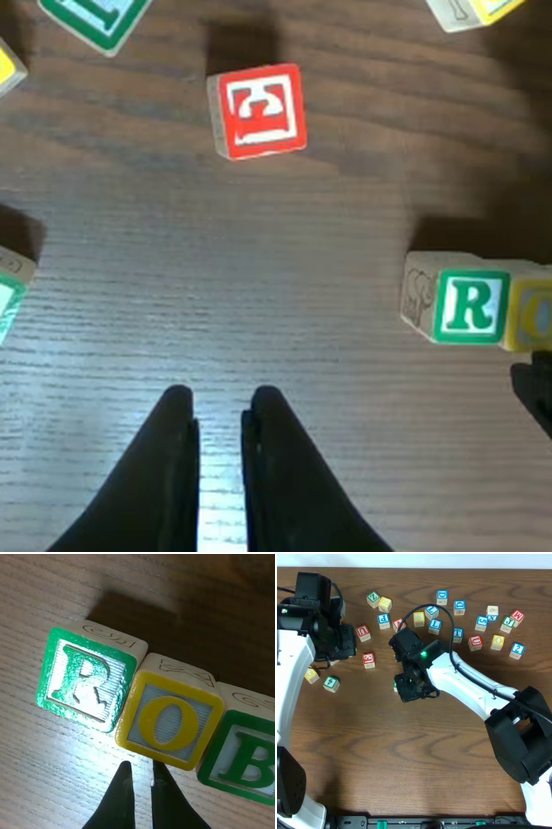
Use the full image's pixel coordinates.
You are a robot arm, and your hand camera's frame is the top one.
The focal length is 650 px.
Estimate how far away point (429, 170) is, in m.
0.271
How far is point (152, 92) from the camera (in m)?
0.251
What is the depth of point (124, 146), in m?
0.252
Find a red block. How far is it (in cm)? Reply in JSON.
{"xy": [258, 112], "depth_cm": 22.7}
